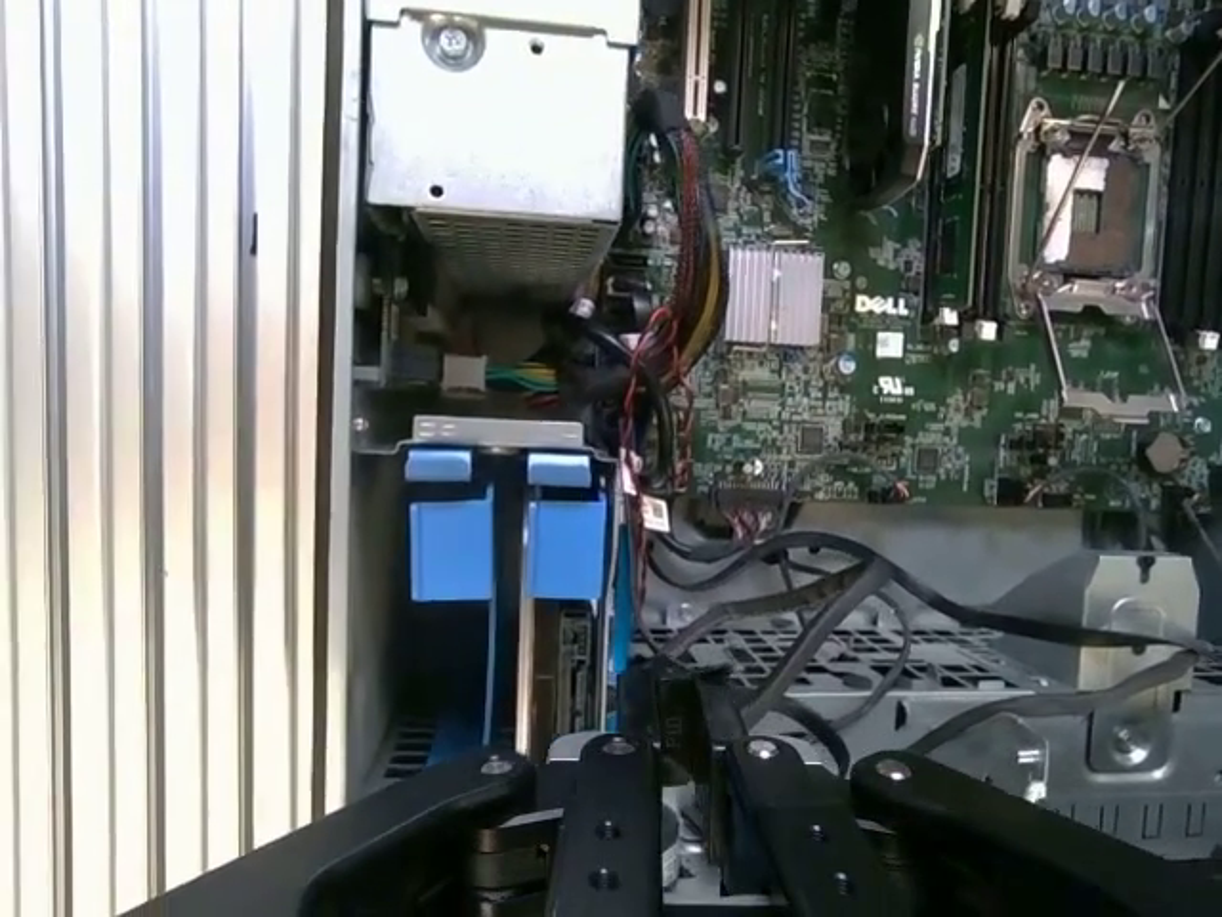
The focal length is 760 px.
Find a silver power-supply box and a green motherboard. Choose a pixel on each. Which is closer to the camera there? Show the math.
Silver power-supply box: at (501, 134), depth ≈ 18.3 cm
Green motherboard: at (860, 383), depth ≈ 35.1 cm
Depths: 18.3 < 35.1
Closer to the camera: silver power-supply box
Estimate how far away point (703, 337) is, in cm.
27.7
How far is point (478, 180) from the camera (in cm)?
18.3
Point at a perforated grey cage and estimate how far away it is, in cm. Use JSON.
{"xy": [993, 660], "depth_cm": 31.6}
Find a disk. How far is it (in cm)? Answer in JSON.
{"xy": [569, 665], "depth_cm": 20.8}
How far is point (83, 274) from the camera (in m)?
0.321
